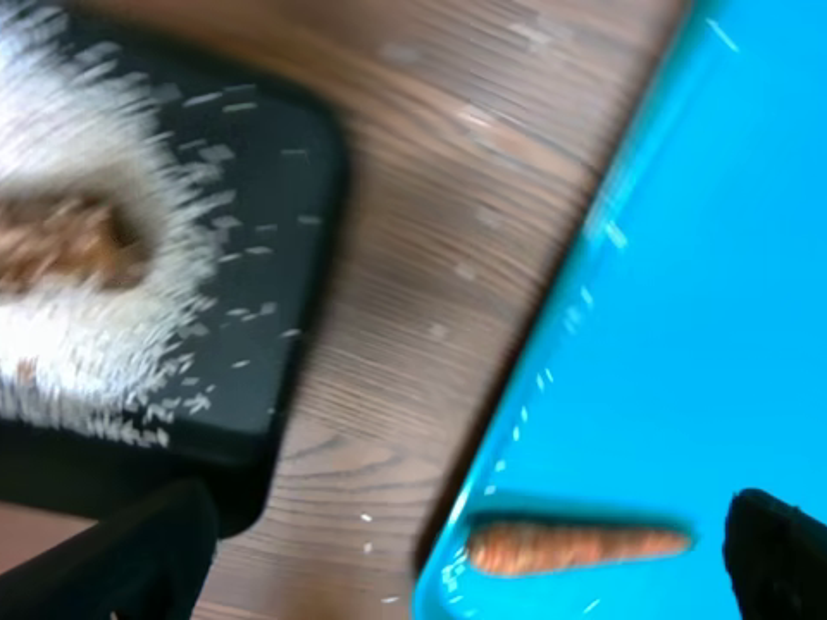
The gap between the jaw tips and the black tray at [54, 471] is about 9.8 inches.
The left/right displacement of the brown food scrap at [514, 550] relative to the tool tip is 0.8 inches right.
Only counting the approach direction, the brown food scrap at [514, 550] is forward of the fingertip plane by 4.7 inches.
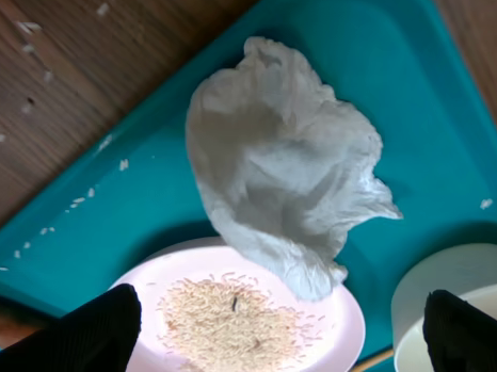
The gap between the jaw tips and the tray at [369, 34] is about 5.1 inches.
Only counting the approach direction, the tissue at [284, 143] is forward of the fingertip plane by 3.8 inches.
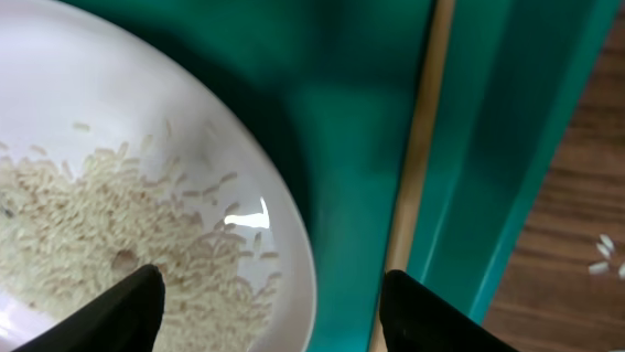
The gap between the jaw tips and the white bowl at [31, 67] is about 3.9 inches.
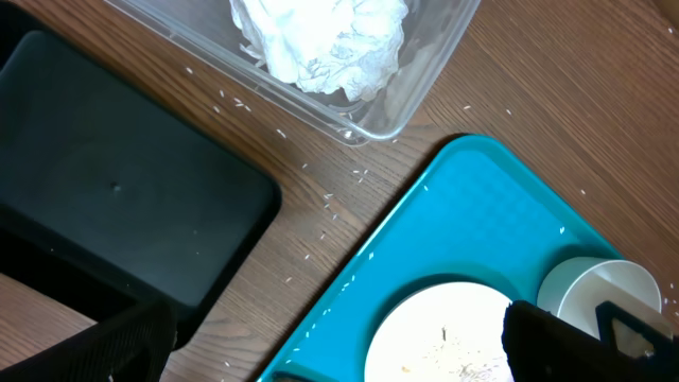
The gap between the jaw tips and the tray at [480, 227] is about 12.2 inches.
